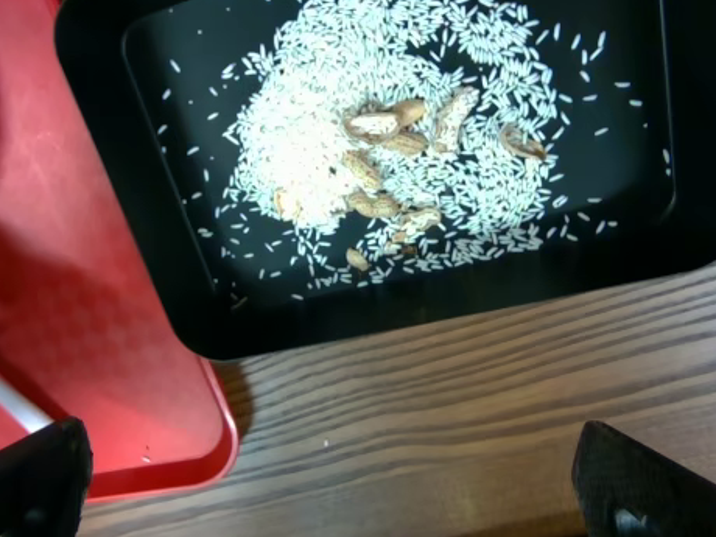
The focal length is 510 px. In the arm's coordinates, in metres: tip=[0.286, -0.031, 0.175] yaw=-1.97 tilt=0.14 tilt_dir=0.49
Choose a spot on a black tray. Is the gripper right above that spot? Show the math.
Black tray: at (676, 24)
Spot straight below the gripper: (372, 213)
Error right in the picture ~ 0.128 m
Error up in the picture ~ 0.089 m
Picture right, in the arm's axes = (cos(yaw), sin(yaw)) = (cos(-1.97), sin(-1.97)) = (-0.389, -0.921)
Picture up, in the arm's axes = (-sin(yaw), cos(yaw)) = (0.921, -0.389)
Move = error right * picture right + error up * picture up = 0.128 * (-0.389, -0.921) + 0.089 * (0.921, -0.389) = (0.032, -0.153) m
Goal = tip + move = (0.286, -0.031) + (0.032, -0.153) = (0.318, -0.184) m
Length of the move = sqrt(0.032**2 + (-0.153)**2) = 0.156 m
Lined up (within 0.02 m)? 0.156 >= 0.02, so no
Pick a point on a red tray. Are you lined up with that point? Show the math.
Red tray: at (27, 260)
Spot straight below the gripper: (372, 213)
Error right in the picture ~ -0.210 m
Error up in the picture ~ -0.039 m
Picture right, in the arm's axes = (cos(yaw), sin(yaw)) = (cos(-1.97), sin(-1.97)) = (-0.389, -0.921)
Picture up, in the arm's axes = (-sin(yaw), cos(yaw)) = (0.921, -0.389)
Move = error right * picture right + error up * picture up = -0.210 * (-0.389, -0.921) + (-0.039) * (0.921, -0.389) = (0.046, 0.209) m
Goal = tip + move = (0.286, -0.031) + (0.046, 0.209) = (0.332, 0.178) m
Length of the move = sqrt(0.046**2 + 0.209**2) = 0.214 m
Lined up (within 0.02 m)? 0.214 >= 0.02, so no
